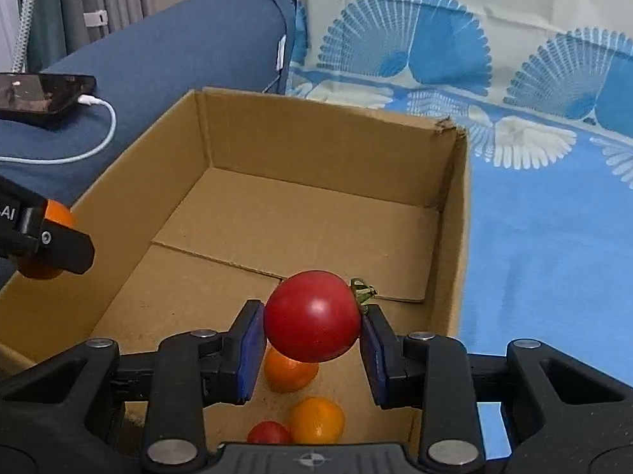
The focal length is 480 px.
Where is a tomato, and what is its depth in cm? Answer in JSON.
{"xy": [312, 314], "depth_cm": 13.2}
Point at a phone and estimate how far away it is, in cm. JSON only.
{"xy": [25, 98], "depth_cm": 39.5}
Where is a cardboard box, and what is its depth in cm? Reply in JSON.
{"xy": [241, 190], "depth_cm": 51.5}
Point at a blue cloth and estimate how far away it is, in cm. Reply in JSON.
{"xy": [220, 38], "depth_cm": 60.4}
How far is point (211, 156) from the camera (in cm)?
53.6
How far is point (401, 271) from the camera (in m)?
0.426
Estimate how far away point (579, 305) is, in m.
0.414
